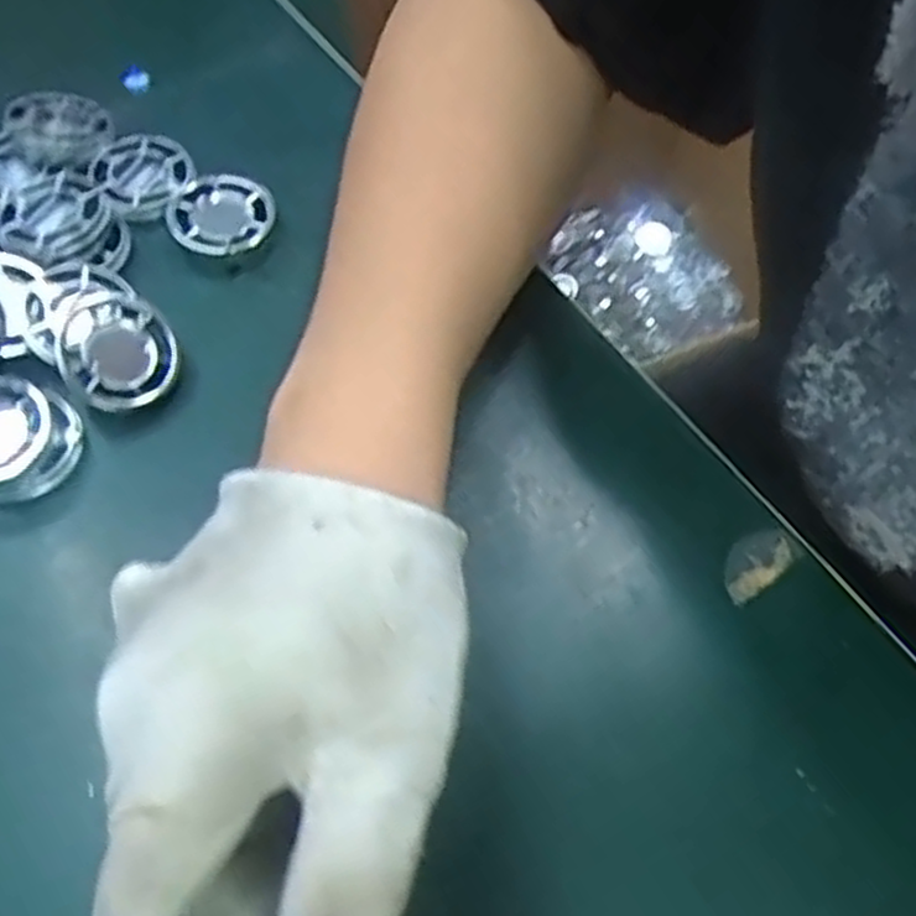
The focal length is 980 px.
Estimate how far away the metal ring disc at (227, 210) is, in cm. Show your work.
Opposite edges: (164, 215), (276, 215)
Real size: about 4.3 cm
Size in pixels = 276 - 164 = 112 px
Depth = focal length * real size / size in pixels = 980 * 4.3 / 112 = 37.6 cm
